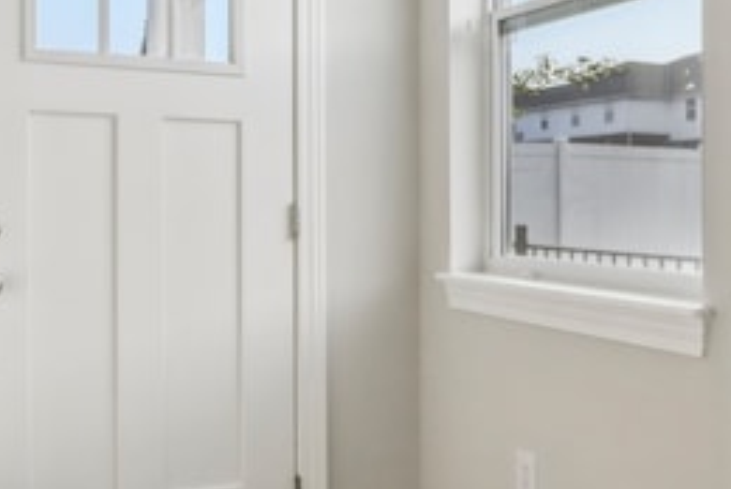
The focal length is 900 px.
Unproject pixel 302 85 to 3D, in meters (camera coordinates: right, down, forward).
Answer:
(-0.18, -0.46, 2.56)

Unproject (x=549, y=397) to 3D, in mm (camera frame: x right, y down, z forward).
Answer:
(440, 366, 2245)

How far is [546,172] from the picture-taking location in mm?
2377

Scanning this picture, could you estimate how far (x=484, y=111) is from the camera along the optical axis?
2619 millimetres

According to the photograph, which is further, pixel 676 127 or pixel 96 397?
pixel 96 397

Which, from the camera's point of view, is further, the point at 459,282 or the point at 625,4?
the point at 459,282

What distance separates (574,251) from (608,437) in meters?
0.46

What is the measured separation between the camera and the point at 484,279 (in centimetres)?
244

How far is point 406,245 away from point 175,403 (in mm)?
828

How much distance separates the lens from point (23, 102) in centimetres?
220

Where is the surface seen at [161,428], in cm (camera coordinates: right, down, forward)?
(-55, 49, 243)

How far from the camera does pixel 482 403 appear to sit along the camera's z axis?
8.23 ft

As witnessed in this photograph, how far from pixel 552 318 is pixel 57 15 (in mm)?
1453

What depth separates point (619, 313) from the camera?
1.98 m

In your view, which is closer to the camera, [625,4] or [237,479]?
[625,4]

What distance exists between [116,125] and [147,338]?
574mm

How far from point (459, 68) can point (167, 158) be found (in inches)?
34.5

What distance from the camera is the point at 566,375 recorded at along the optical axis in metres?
2.19

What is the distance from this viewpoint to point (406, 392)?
9.13 feet

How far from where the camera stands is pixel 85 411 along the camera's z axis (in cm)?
233

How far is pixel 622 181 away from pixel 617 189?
26mm
